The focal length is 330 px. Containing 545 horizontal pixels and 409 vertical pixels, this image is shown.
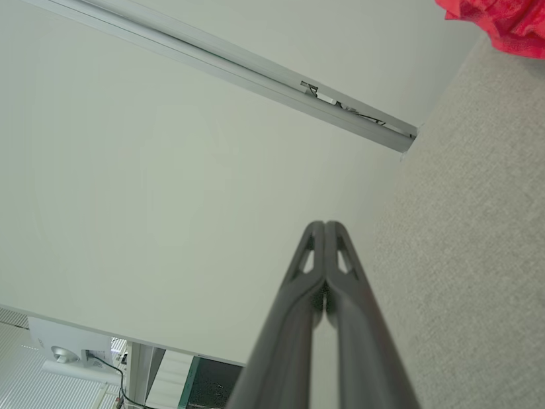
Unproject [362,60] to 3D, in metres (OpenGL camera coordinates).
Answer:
(0.170, 0.277, -0.608)

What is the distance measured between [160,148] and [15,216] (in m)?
0.489

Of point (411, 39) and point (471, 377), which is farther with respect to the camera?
point (411, 39)

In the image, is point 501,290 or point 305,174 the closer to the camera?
point 501,290

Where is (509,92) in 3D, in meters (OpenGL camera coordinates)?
(0.181, 0.087, -0.223)

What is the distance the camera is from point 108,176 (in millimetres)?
847

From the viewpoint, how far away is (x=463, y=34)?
55.1 cm

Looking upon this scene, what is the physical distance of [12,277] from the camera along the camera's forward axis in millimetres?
1115

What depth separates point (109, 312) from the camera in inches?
45.56

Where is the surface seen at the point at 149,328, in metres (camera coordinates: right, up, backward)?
(-0.420, -0.426, -1.187)

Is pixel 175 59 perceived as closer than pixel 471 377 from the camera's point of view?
No

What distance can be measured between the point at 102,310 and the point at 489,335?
4.020ft

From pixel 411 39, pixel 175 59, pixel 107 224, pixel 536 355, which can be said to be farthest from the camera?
pixel 107 224

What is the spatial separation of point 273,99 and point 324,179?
0.695 feet

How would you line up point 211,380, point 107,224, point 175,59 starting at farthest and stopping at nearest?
1. point 211,380
2. point 107,224
3. point 175,59

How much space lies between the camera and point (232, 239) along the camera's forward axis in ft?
2.986

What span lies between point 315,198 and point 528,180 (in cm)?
62.3

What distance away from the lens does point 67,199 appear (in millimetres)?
905

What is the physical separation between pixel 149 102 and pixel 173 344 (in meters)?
0.884

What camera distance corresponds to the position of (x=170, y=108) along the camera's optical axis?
72.6 centimetres

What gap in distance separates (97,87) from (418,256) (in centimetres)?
72.0

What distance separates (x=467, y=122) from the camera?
0.888 ft

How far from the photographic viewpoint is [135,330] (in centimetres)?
120.2
